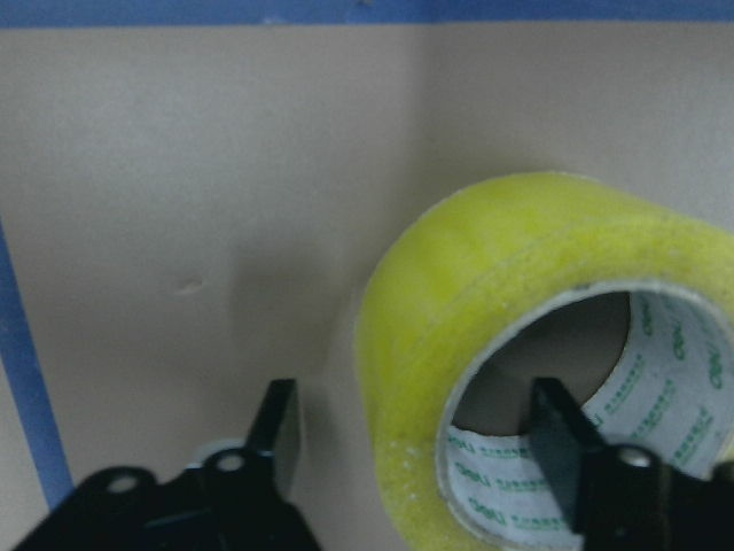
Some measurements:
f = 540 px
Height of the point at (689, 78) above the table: 0.0 cm.
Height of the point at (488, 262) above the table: 4.5 cm.
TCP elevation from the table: 1.7 cm.
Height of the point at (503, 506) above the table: 3.5 cm.
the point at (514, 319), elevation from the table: 5.3 cm.
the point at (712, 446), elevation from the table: 4.4 cm.
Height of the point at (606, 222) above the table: 5.0 cm.
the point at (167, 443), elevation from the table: 0.0 cm.
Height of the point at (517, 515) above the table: 3.8 cm.
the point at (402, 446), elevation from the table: 5.2 cm.
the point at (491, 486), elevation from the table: 2.7 cm.
